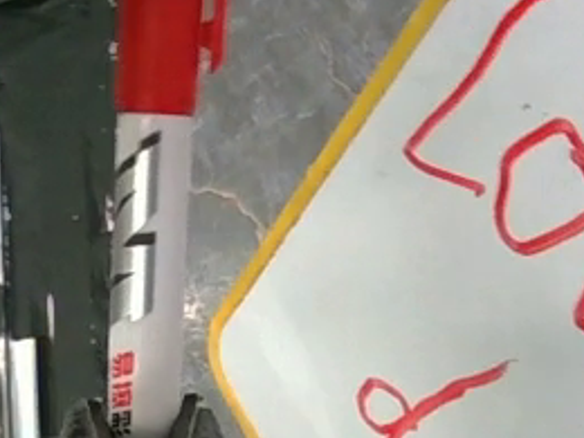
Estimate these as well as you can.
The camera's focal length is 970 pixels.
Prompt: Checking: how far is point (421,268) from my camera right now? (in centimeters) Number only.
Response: 26.1

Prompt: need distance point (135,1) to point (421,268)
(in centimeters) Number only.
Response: 15.1

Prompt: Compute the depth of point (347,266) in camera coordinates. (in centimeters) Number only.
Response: 28.2

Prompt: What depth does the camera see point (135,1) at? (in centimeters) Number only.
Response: 12.5

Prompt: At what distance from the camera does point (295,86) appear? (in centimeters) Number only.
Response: 39.7

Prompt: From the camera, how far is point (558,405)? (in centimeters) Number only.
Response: 23.3

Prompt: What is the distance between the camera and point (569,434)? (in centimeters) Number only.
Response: 23.3

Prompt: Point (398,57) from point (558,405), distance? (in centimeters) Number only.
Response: 9.3

